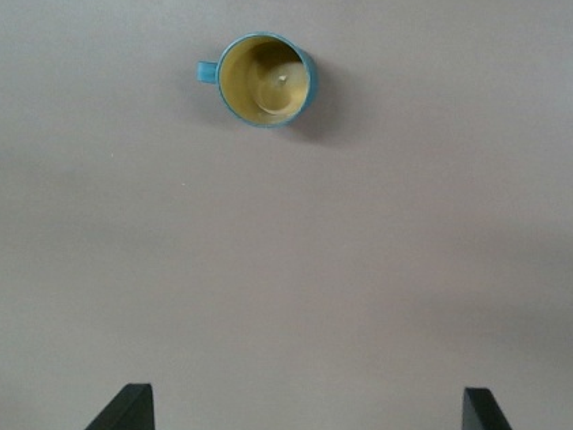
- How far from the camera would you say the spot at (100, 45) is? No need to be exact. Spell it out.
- Fifty-eight centimetres.
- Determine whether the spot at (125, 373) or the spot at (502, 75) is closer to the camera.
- The spot at (502, 75).
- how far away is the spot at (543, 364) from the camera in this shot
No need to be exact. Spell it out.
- Fifty-nine centimetres.
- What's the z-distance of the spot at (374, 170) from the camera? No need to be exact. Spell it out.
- Fifty-six centimetres.
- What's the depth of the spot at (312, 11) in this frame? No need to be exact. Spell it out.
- Fifty-three centimetres.
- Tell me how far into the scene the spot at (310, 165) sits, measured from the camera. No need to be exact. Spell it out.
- Fifty-seven centimetres.
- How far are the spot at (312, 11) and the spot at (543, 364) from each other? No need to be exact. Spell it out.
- Forty-seven centimetres.
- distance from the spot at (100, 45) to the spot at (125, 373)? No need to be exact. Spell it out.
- Thirty-nine centimetres.
